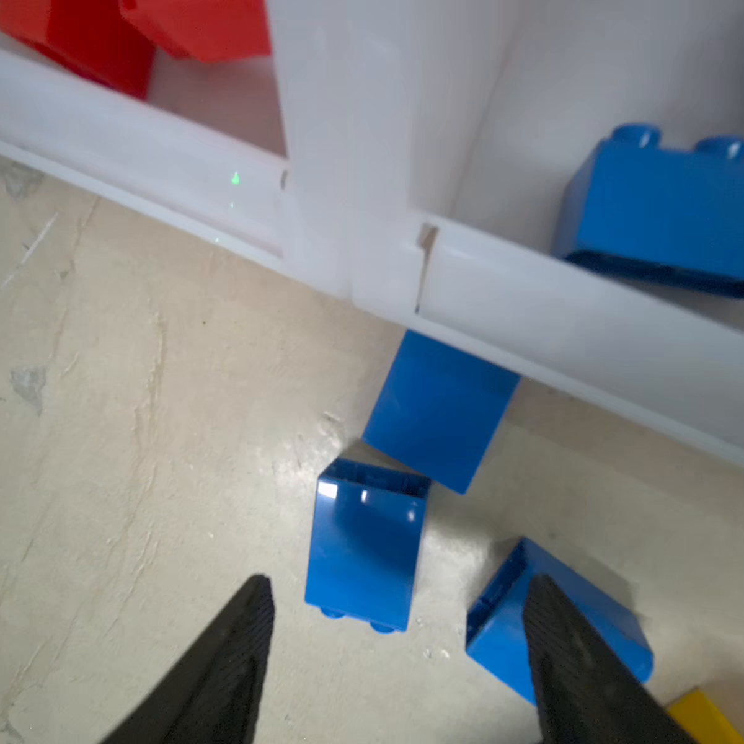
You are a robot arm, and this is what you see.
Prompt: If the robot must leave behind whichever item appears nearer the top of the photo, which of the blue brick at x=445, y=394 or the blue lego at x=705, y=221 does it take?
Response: The blue brick

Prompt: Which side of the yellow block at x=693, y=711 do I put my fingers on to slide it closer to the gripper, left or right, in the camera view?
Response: Right

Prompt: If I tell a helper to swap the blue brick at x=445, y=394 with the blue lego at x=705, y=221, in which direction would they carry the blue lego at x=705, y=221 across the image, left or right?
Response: Left

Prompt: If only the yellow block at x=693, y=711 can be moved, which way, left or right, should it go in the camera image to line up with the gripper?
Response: Left

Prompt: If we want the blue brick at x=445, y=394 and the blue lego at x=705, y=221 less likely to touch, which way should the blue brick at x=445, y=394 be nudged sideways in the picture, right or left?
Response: Left

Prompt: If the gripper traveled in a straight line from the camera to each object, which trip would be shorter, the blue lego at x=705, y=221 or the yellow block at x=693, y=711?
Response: The blue lego

